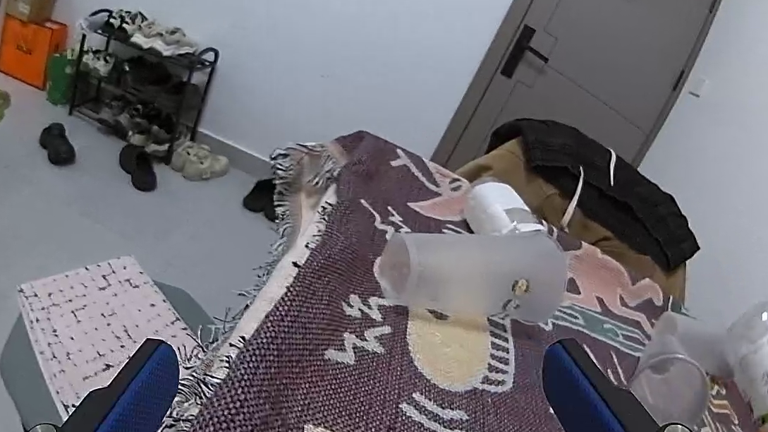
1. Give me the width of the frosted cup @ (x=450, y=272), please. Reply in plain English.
From the image, the width of the frosted cup @ (x=450, y=272) is estimated at 6.7 cm.
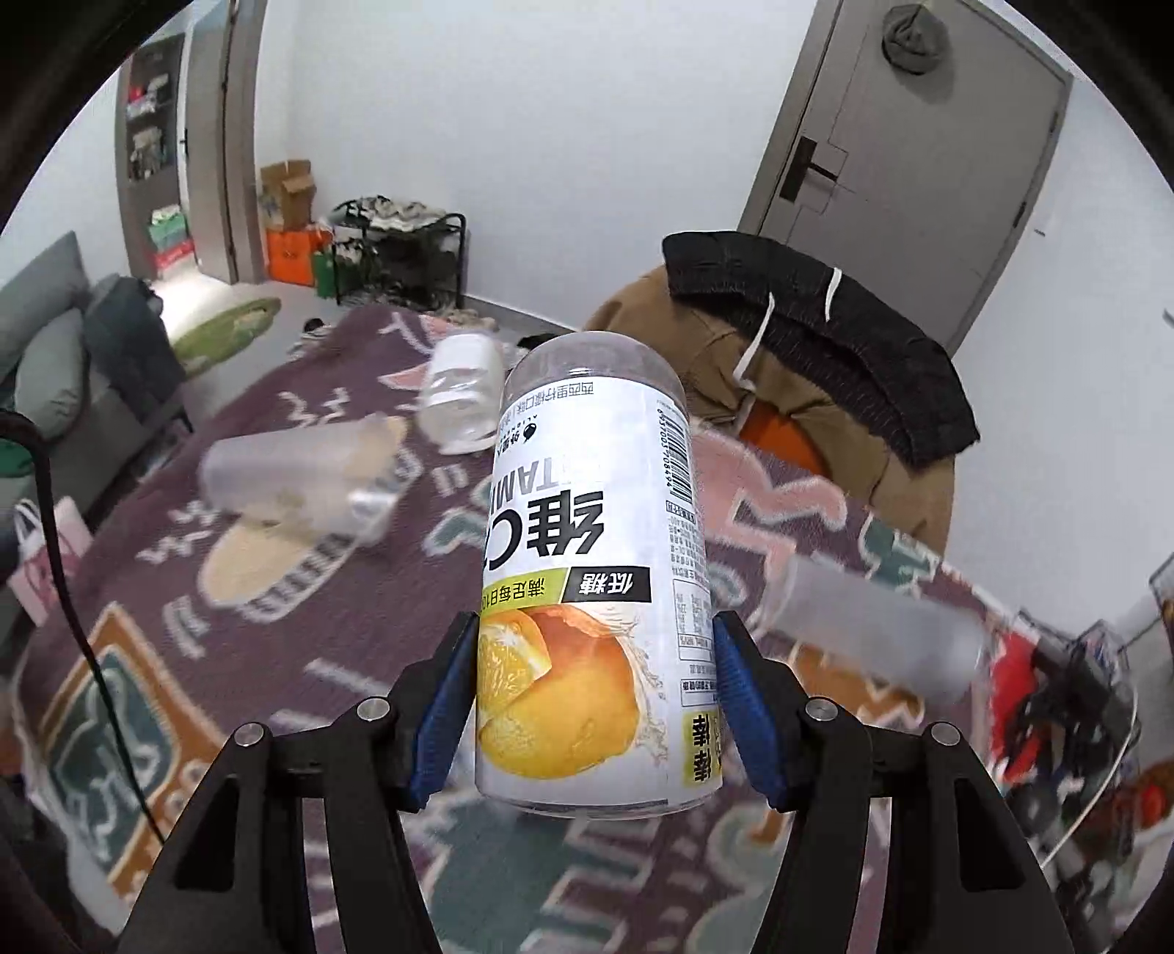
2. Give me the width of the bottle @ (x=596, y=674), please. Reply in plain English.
From the image, the width of the bottle @ (x=596, y=674) is estimated at 5.3 cm.
